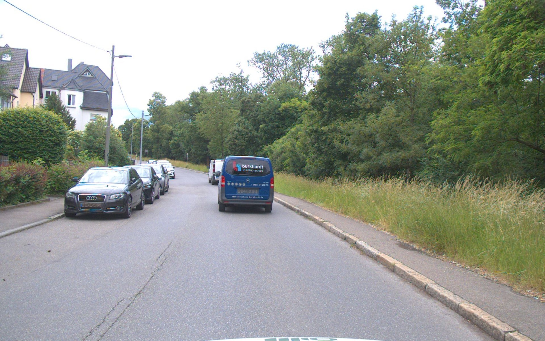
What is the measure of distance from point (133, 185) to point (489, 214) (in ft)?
33.1

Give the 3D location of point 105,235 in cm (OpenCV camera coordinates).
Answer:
(-379, 144, 1016)

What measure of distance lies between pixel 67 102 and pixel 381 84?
61.8 m

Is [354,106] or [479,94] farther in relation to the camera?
[354,106]

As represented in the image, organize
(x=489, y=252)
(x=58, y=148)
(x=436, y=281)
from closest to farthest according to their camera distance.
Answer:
(x=436, y=281) < (x=489, y=252) < (x=58, y=148)

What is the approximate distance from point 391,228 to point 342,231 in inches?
52.4

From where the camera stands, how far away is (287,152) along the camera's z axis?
42.4 meters

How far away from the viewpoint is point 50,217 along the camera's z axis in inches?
494

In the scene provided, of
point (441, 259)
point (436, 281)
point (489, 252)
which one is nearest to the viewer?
point (436, 281)

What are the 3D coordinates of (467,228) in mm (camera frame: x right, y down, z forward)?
(3036, 912, 7294)

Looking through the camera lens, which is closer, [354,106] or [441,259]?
[441,259]

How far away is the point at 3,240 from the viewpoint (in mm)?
9415

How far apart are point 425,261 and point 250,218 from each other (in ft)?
24.2

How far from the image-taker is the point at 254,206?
48.5 ft

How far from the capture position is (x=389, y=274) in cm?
692

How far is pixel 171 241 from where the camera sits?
9.53m

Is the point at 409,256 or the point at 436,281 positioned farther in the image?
the point at 409,256

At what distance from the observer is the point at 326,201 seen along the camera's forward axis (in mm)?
18637

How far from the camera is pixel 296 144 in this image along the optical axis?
39295 millimetres

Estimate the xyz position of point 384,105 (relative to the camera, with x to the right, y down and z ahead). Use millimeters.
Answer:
(5787, -3178, 24707)

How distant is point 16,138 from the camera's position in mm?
18203

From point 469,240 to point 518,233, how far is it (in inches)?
29.7

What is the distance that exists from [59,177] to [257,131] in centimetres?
4599
